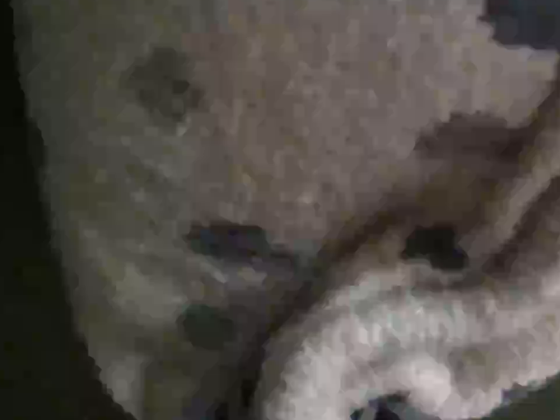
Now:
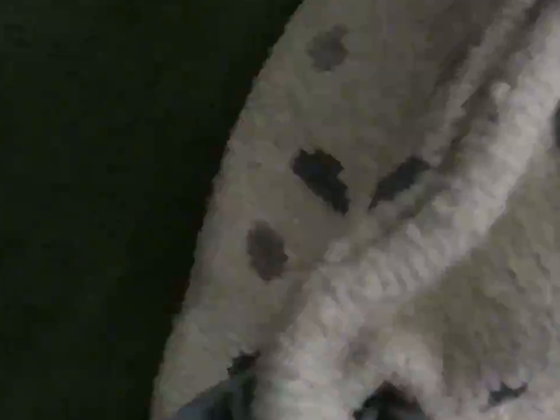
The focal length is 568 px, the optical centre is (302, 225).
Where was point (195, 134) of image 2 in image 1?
out of view
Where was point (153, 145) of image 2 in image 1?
out of view
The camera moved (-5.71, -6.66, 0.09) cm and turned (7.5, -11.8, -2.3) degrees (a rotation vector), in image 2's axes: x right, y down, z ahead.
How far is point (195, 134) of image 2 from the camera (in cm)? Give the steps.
In image 1: out of view, so can't triangulate
Depth by eye ~ 15.4 cm
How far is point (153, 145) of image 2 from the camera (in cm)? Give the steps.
In image 1: out of view, so can't triangulate
Depth by eye ~ 14.6 cm
